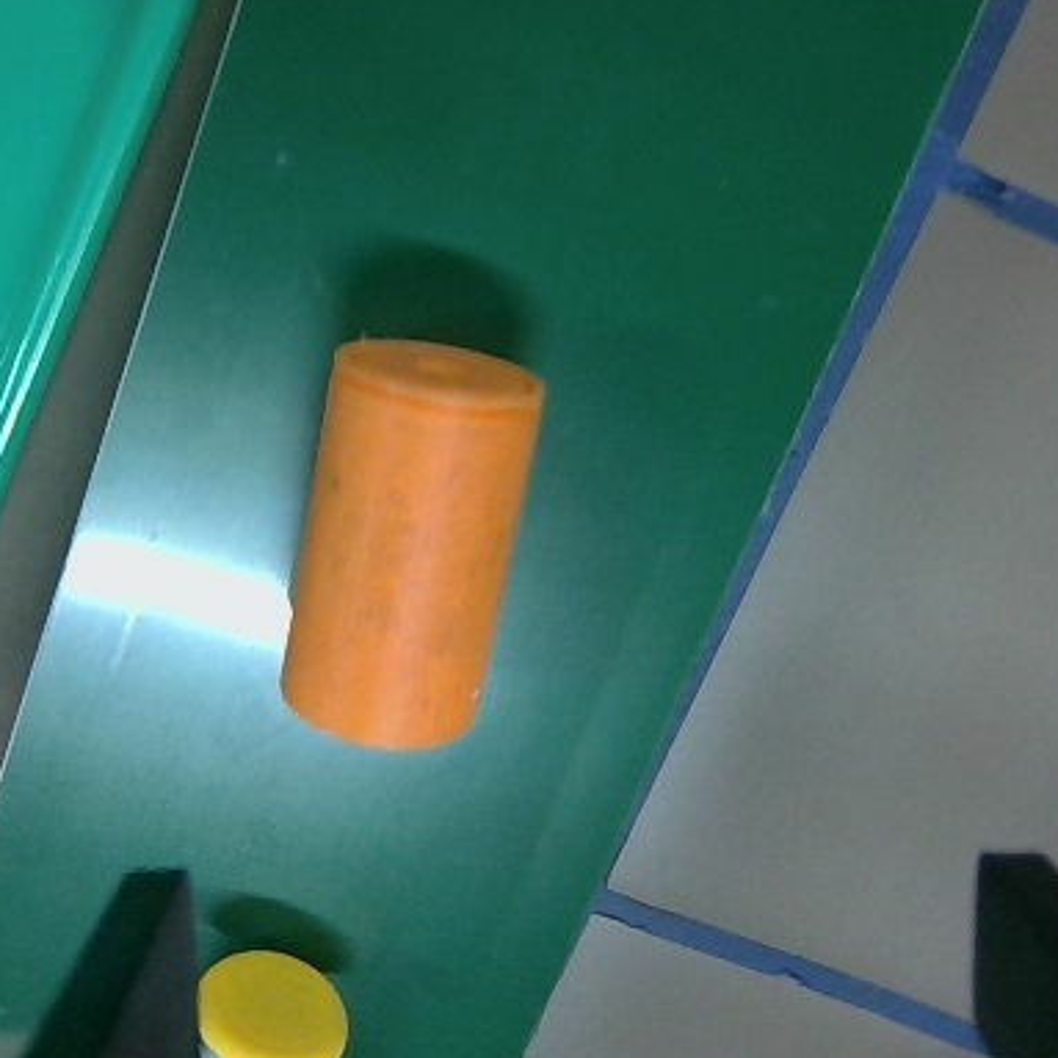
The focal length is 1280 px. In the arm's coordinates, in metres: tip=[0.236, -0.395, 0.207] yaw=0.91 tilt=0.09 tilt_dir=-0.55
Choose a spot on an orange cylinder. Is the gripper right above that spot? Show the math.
Orange cylinder: at (429, 426)
Where the gripper would land: (526, 553)
Error right in the picture ~ -0.021 m
Error up in the picture ~ 0.038 m
Picture right, in the arm's axes = (cos(yaw), sin(yaw)) = (cos(0.91), sin(0.91)) = (0.614, 0.790)
Picture up, in the arm's axes = (-sin(yaw), cos(yaw)) = (-0.790, 0.614)
Move = error right * picture right + error up * picture up = -0.021 * (0.614, 0.790) + 0.038 * (-0.790, 0.614) = (-0.043, 0.007) m
New position = tip + move = (0.236, -0.395) + (-0.043, 0.007) = (0.193, -0.388) m
Length of the move = sqrt((-0.043)**2 + 0.007**2) = 0.044 m
Lined up (within 0.02 m)? 0.044 >= 0.02, so no
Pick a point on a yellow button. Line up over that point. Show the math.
Yellow button: at (269, 1009)
Where the gripper would land: (526, 553)
Error right in the picture ~ -0.065 m
Error up in the picture ~ -0.113 m
Picture right, in the arm's axes = (cos(yaw), sin(yaw)) = (cos(0.91), sin(0.91)) = (0.614, 0.790)
Picture up, in the arm's axes = (-sin(yaw), cos(yaw)) = (-0.790, 0.614)
Move = error right * picture right + error up * picture up = -0.065 * (0.614, 0.790) + (-0.113) * (-0.790, 0.614) = (0.049, -0.121) m
New position = tip + move = (0.236, -0.395) + (0.049, -0.121) = (0.285, -0.516) m
Length of the move = sqrt(0.049**2 + (-0.121)**2) = 0.131 m
Lined up to begin with (within 0.02 m)? 0.131 >= 0.02, so no
